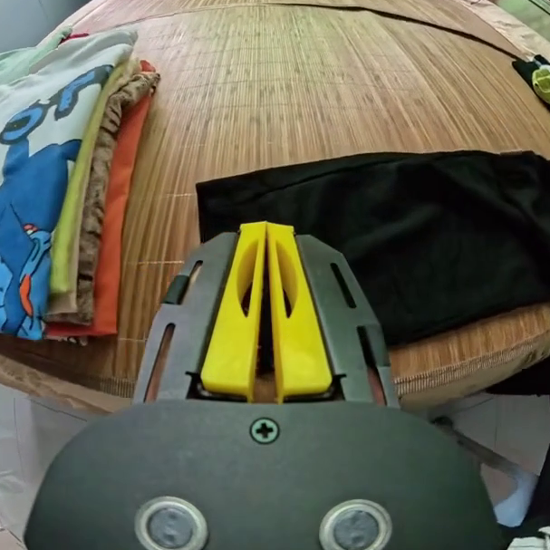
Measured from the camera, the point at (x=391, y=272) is 253 millimeters away.
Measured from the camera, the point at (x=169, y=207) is 274 millimeters away.
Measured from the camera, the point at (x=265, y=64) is 361 millimeters away.
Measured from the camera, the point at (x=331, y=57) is 373 millimeters away.
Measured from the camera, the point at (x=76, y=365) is 219 millimeters away.
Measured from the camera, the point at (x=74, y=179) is 174 millimeters away.
